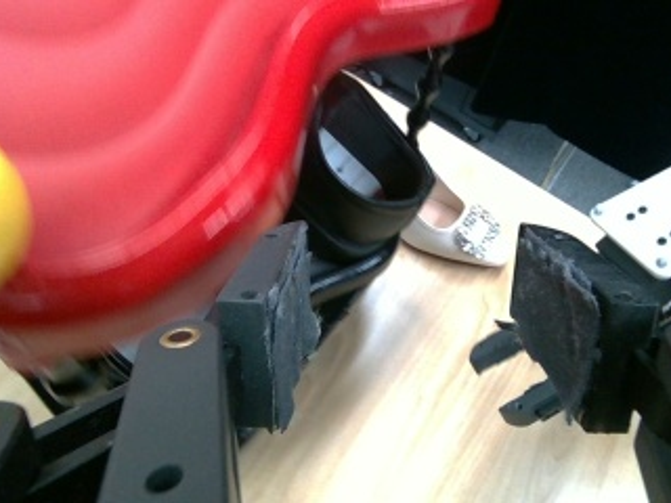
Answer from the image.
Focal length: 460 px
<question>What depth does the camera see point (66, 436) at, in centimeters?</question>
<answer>7cm.</answer>
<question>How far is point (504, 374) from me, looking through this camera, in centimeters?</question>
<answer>43cm.</answer>
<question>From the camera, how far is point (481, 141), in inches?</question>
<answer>60in.</answer>
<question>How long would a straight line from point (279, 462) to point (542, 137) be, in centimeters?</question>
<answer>154cm.</answer>
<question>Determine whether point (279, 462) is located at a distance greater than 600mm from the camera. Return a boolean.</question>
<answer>False</answer>
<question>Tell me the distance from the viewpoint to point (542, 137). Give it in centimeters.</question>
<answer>157cm.</answer>
